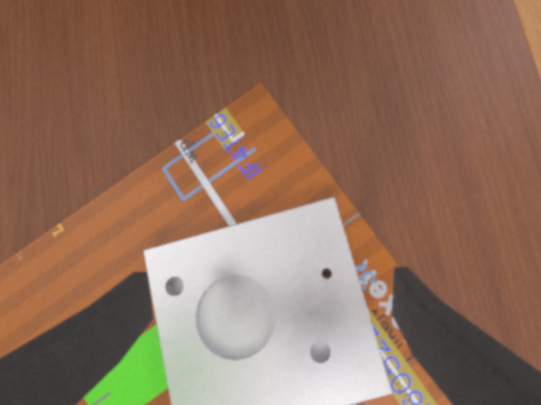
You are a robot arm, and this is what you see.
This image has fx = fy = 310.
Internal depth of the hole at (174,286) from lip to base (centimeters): 0.8 centimetres
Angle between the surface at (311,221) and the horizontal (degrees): 0 degrees
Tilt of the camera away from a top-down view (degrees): 12 degrees
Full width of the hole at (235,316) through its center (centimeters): 3.8 centimetres
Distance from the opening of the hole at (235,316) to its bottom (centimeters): 0.5 centimetres
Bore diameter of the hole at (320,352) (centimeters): 0.9 centimetres
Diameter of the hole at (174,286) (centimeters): 1.0 centimetres
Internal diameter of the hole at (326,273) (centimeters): 0.5 centimetres
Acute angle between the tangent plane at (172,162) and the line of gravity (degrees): 90 degrees
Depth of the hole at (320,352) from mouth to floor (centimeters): 0.5 centimetres
